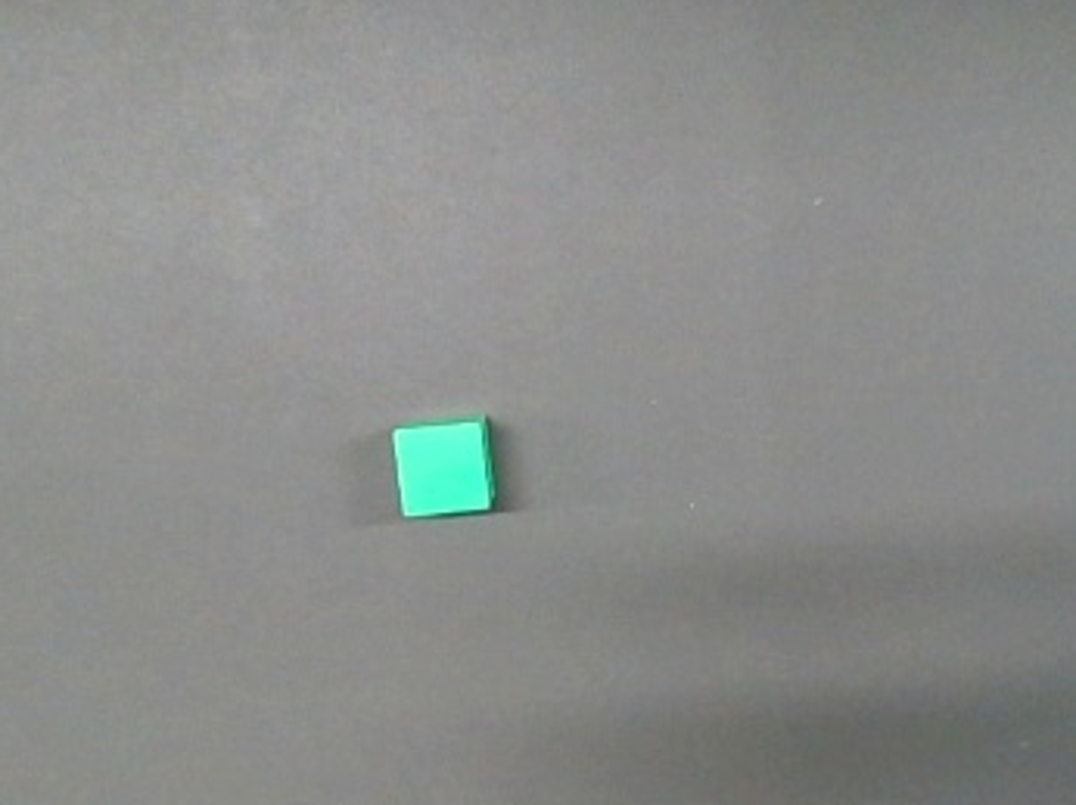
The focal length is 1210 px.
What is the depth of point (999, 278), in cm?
50.3
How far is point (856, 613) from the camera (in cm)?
52.9
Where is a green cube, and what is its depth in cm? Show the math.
Location: (440, 452)
Edges: (438, 420), (448, 513)
Span in pixels = √((448 - 438)² + (513 - 420)²) = 94 px
Physical span ≈ 3.9 cm
Depth = focal length · physical span / span in pixels = 1210 · 3.9 / 94 = 50.2 cm
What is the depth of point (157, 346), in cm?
50.8
